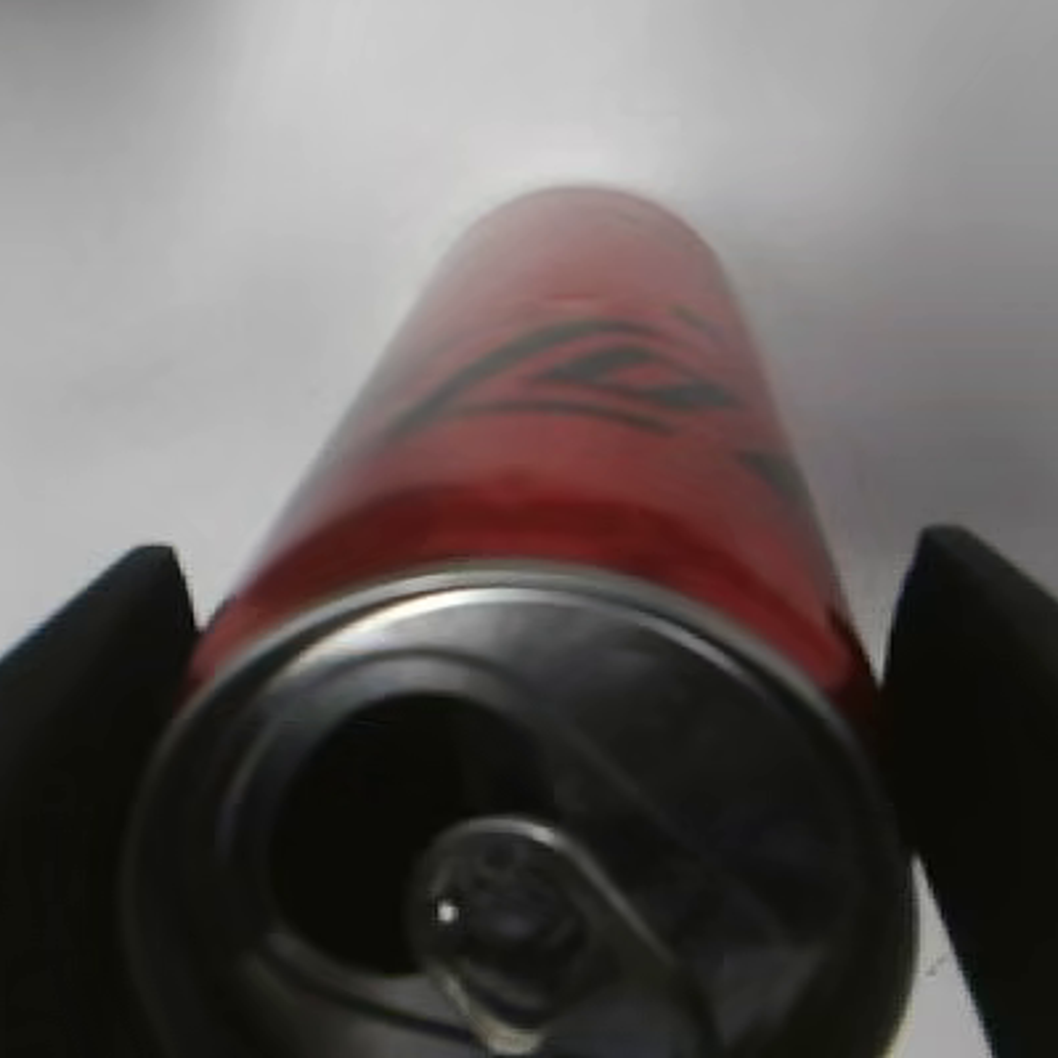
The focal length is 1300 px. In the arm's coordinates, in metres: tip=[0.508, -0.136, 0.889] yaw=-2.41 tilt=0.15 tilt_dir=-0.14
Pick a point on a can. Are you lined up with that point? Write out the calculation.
Can: pixel (515, 772)
Going straight down, the gripper lands at: (547, 646)
Gap right in the image ≈ 0.000 m
Gap up in the image ≈ 0.011 m (as if seen from straight overhead; perspective puts the point's pixel below the landing spot)
Image right, in the arm's axes = (cos(yaw), sin(yaw)) = (cos(-2.41), sin(-2.41)) = (-0.744, -0.668)
Image up, in the arm's axes = (-sin(yaw), cos(yaw)) = (0.668, -0.744)
Move = gap right * image right + gap up * image up = 0.000 * (-0.744, -0.668) + 0.011 * (0.668, -0.744) = (0.007, -0.008) m
New position = tip + move = (0.508, -0.136) + (0.007, -0.008) = (0.515, -0.144) m
Distance to move = sqrt(0.007^2 + (-0.008)^2) = 0.011 m
Lined up (within 0.02 m)? 0.011 < 0.02, so yes
